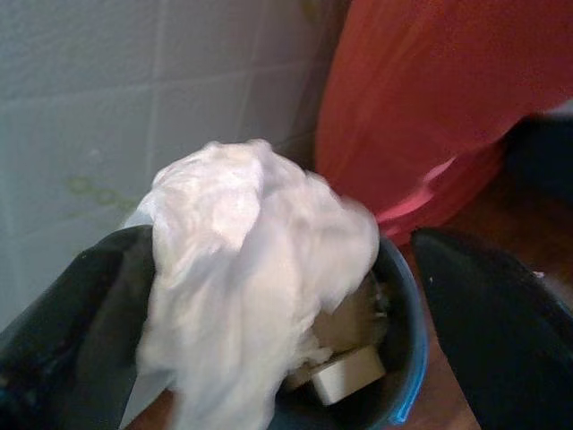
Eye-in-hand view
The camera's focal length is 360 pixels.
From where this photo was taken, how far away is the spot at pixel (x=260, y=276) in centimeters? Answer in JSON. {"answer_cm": 10.0}
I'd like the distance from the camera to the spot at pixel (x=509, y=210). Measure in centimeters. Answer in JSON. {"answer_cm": 83.0}
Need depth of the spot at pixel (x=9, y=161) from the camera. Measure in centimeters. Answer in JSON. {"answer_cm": 21.4}
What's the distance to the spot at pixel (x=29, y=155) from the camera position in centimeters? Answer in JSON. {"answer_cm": 22.0}
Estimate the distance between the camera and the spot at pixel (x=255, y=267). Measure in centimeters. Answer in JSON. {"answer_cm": 10.0}
